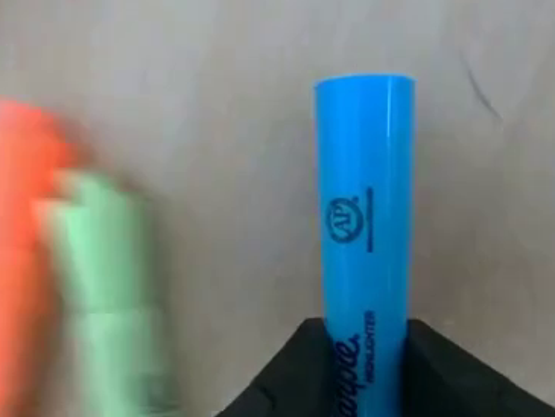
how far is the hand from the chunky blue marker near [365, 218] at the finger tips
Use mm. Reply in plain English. Around 32mm, I'd say.
